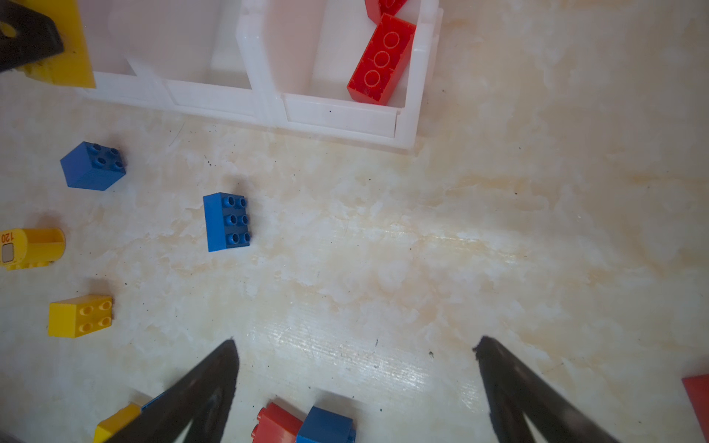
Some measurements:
As viewed by the camera, the blue brick at pixel (x=326, y=426) sits, relative to the gripper fingers, on the left.
Horizontally, the red lego at pixel (x=385, y=59) falls on this side of the gripper in the photo: right
The yellow brick at pixel (x=79, y=316) lies, in relation to the red lego at pixel (x=385, y=59), on the left side of it in the image.
Left/right direction to push the blue brick at pixel (x=326, y=426) to the blue lego at pixel (x=92, y=165): left.
In image terms, the vertical direction the red lego at pixel (x=385, y=59) must move to reach the blue brick at pixel (x=326, y=426) is down.
Sliding the blue lego at pixel (x=92, y=165) over to the blue brick at pixel (x=326, y=426) would move it in the image in this vertical direction: down.
